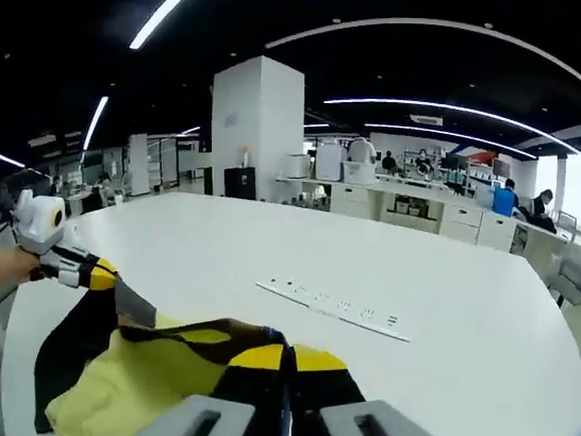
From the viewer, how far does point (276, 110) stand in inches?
110.65

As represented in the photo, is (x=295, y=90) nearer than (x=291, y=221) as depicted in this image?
No

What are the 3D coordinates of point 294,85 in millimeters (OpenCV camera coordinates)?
(71, -2038, 3013)

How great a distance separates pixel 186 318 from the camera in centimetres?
29.8

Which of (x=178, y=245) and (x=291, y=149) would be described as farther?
(x=291, y=149)

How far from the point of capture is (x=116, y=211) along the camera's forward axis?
1115mm

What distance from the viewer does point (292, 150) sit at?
3.172 m

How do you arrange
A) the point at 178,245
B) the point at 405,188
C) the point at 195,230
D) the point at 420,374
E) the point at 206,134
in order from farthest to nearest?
the point at 206,134 > the point at 405,188 > the point at 195,230 > the point at 178,245 > the point at 420,374

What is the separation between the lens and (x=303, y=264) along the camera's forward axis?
49.4 cm

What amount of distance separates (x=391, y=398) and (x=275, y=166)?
2.929m

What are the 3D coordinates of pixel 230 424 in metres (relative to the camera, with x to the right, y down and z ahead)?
(-0.016, 0.055, 0.039)

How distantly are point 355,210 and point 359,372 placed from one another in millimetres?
2087

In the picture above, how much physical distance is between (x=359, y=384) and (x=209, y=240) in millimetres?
548

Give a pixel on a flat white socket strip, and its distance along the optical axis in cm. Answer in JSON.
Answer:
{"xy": [331, 307], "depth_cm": 34.0}

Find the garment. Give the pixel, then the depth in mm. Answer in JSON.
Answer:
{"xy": [134, 382], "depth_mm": 160}

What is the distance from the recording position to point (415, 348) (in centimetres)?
23.6

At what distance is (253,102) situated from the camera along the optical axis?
2.624 meters

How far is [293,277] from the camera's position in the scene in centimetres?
43.7

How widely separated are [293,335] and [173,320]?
0.613 feet
